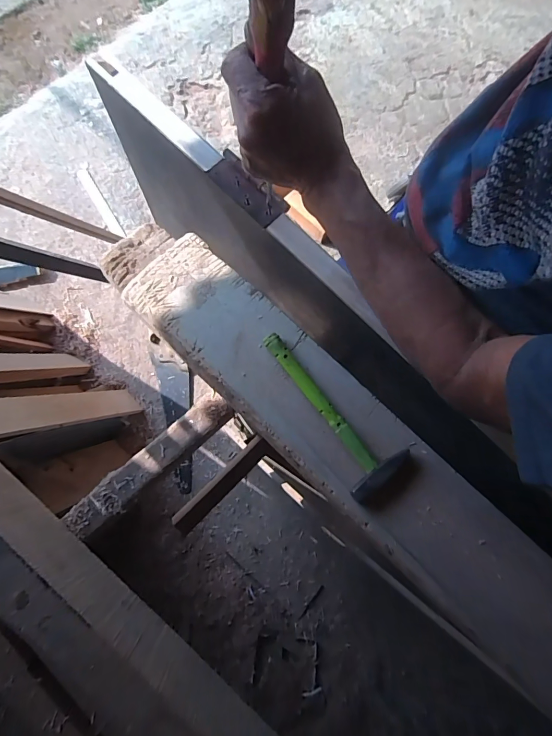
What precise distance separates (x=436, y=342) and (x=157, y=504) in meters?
1.00

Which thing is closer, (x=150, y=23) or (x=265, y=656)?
(x=265, y=656)

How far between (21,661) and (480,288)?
25.56 inches

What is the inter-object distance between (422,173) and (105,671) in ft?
1.97

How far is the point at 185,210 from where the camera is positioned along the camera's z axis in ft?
2.16

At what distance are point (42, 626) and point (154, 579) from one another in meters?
0.69

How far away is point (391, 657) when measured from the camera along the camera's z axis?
1060mm

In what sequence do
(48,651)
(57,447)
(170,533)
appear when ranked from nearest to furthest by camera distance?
(48,651)
(57,447)
(170,533)

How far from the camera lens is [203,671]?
51.8cm

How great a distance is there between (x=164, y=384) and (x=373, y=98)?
1375mm

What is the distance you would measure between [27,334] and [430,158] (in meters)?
1.12

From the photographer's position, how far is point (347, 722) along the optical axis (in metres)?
0.94

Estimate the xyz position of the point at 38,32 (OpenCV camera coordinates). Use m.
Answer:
(-0.966, -1.365, 1.578)

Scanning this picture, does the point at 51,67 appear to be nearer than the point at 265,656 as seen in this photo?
No

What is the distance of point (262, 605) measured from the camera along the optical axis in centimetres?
104.5

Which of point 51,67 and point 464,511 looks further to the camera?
point 51,67

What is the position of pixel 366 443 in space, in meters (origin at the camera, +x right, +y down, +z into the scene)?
(0.118, 0.099, 0.506)

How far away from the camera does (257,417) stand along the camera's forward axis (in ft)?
1.65

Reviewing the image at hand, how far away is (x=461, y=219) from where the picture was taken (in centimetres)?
33.8

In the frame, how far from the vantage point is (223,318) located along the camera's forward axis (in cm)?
52.9

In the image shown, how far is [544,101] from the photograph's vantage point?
0.799ft

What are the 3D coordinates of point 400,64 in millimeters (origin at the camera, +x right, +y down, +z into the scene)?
(506, -1235, 1579)

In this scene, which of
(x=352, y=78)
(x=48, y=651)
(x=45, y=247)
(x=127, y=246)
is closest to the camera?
(x=48, y=651)
